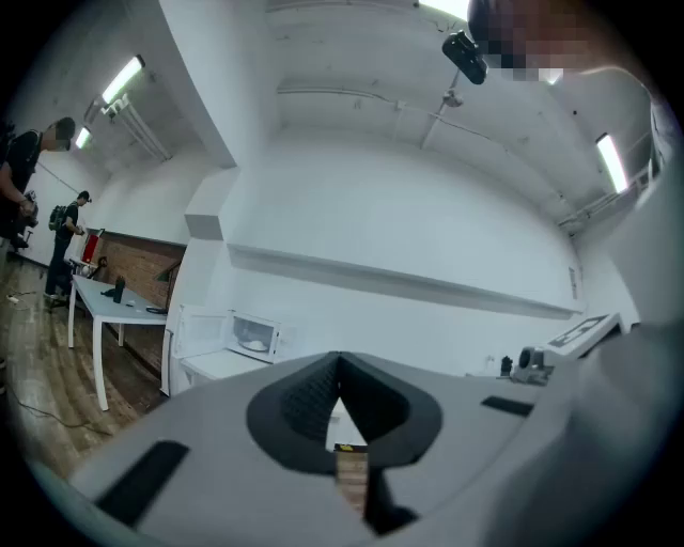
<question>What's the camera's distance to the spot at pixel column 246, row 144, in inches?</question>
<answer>43.0 in.</answer>
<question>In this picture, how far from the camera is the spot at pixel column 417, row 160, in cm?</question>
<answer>142.8 cm.</answer>
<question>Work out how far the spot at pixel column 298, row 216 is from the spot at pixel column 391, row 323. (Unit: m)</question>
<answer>1.072 m.</answer>
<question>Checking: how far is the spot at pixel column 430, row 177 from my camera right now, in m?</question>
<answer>1.368 m.</answer>
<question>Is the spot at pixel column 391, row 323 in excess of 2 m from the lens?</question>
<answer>No.</answer>
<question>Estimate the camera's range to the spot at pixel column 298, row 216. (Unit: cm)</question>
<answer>117.1 cm.</answer>
